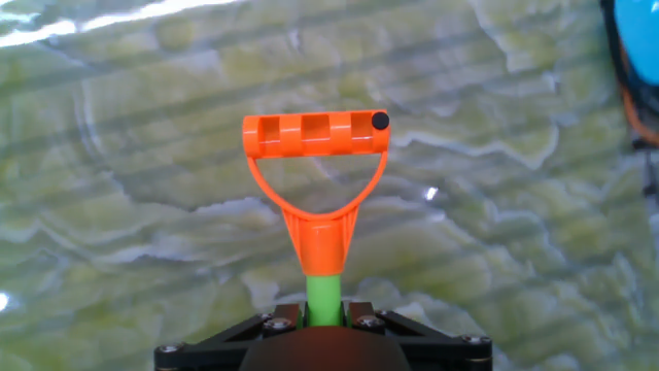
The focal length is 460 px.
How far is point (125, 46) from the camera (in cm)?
32.4
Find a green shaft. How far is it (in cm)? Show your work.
Location: (323, 284)
Edges: (308, 301), (340, 300)
Size in pixels = √((340 - 308)² + (301 - 300)²) = 32 px
Real size ≈ 1.0 cm
Depth = focal length × real size / size in pixels = 460 × 1.0 / 32 = 14.4 cm
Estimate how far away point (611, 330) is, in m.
0.387
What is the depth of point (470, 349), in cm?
12.1
